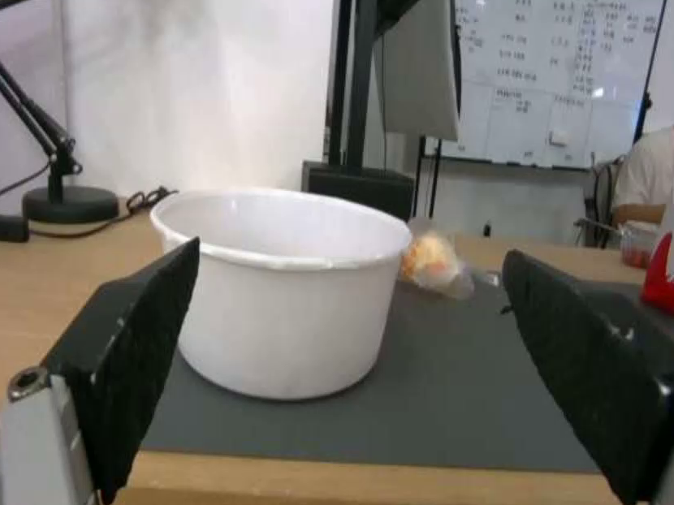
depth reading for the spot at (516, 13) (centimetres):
272.8
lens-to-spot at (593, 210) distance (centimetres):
218.3
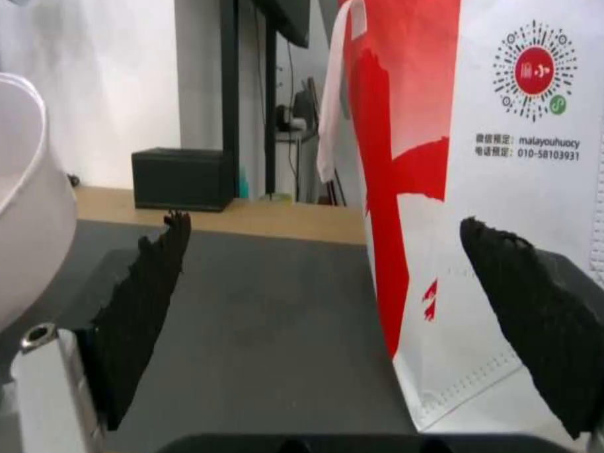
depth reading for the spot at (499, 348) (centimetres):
22.9
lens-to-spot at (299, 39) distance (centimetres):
135.9
